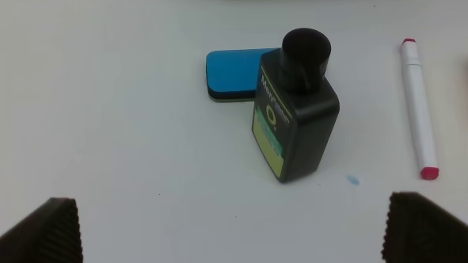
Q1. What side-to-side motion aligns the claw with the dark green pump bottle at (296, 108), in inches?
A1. right 2.0

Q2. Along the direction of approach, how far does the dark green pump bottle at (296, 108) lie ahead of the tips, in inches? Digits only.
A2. 7.5

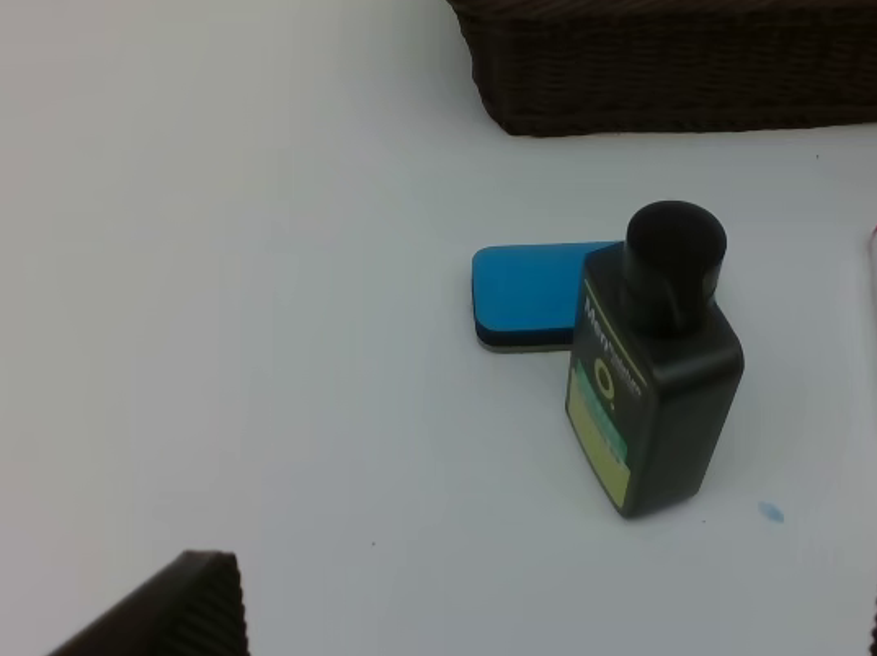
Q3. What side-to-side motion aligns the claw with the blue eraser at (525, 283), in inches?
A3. left 0.2

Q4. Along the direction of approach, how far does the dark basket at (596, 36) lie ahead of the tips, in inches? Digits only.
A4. 14.7

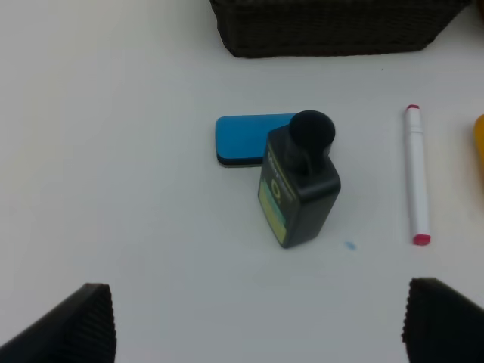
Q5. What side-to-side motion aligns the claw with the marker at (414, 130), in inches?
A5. right 6.5

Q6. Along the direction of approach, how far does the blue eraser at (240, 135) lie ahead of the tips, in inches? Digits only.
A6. 12.6

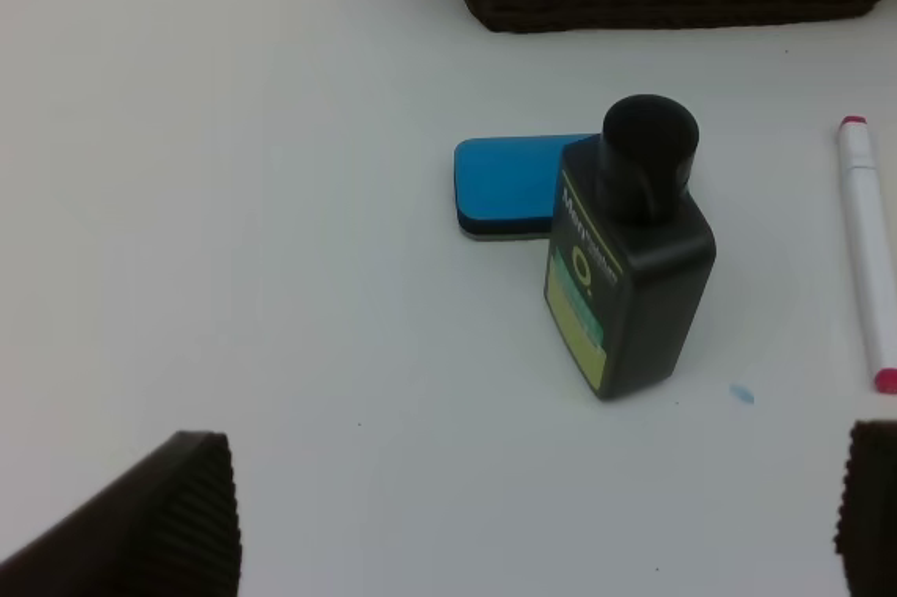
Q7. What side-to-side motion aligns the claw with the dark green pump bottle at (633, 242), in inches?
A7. right 1.6

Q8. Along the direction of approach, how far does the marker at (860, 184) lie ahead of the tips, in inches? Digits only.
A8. 13.0

